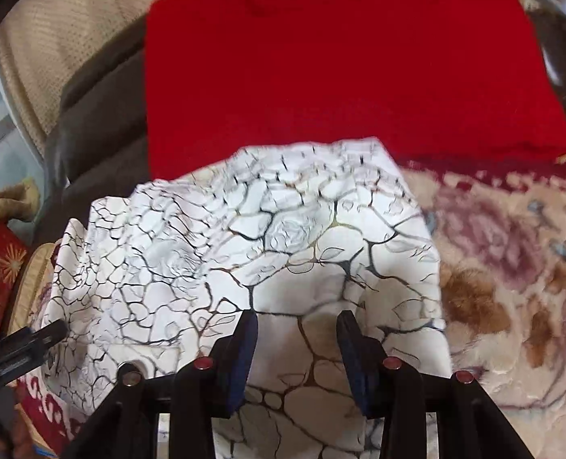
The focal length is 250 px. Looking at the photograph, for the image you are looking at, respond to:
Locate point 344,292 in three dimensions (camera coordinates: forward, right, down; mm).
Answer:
(133, 34, 35)

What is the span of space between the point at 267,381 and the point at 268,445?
0.037 m

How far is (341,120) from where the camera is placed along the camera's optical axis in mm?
315

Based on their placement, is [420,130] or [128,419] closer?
[128,419]

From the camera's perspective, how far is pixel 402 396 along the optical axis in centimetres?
5.6

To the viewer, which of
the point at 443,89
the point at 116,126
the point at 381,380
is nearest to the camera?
the point at 381,380

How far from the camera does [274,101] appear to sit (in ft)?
1.052

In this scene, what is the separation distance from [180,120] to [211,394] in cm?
37.6

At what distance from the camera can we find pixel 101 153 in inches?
20.17

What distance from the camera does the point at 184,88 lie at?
325mm

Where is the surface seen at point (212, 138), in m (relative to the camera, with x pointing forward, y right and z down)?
(0.342, -0.106, -0.137)

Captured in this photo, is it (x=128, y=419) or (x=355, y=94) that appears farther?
(x=355, y=94)

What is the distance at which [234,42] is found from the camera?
300 mm

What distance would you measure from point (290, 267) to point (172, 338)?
100 mm

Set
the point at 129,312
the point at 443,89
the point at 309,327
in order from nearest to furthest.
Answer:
the point at 309,327 < the point at 129,312 < the point at 443,89

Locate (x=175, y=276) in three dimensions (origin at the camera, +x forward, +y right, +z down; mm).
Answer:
(189, -90, 37)

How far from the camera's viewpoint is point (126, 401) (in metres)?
0.052

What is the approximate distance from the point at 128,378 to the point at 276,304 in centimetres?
9.5

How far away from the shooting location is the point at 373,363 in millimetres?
76

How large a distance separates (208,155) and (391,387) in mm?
360

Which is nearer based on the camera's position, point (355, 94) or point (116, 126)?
point (355, 94)

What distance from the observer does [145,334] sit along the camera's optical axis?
16.2 cm

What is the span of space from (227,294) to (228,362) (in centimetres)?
8.2
